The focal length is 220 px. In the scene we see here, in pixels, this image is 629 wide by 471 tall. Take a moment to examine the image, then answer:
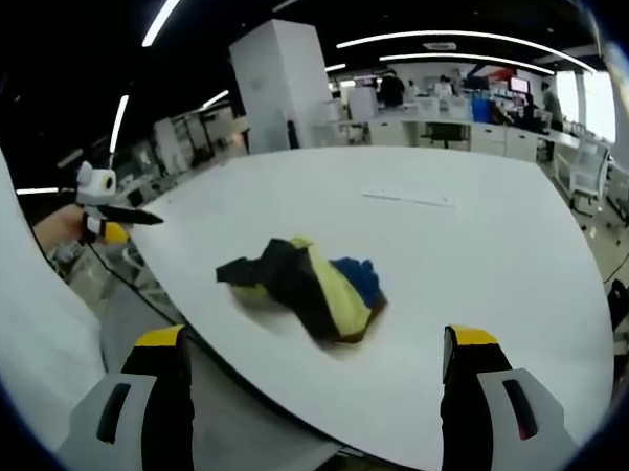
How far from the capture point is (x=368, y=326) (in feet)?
1.02

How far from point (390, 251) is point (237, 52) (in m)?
3.88

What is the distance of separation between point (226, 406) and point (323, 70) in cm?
401.5

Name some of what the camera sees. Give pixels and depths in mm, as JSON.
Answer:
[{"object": "thin pale strip", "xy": [405, 198], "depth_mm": 600}, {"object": "garment", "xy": [304, 285], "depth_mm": 353}]

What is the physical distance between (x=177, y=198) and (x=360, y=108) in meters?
2.20

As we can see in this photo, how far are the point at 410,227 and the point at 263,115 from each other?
3285 mm

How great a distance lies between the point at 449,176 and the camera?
2.202 ft

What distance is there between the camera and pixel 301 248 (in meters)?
0.44

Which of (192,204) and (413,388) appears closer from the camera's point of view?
(413,388)

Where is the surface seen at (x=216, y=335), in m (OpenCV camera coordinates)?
(-0.178, 0.182, 0.347)

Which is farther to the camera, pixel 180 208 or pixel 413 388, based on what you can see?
pixel 180 208

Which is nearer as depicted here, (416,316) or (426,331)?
(426,331)

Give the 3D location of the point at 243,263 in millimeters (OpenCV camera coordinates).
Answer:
(-159, 62, 477)

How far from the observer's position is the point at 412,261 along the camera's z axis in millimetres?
399

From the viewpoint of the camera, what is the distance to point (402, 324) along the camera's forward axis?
0.969 ft

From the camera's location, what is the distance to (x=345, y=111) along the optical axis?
2622mm

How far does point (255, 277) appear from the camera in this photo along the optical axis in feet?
1.18

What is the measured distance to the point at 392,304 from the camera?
0.33m
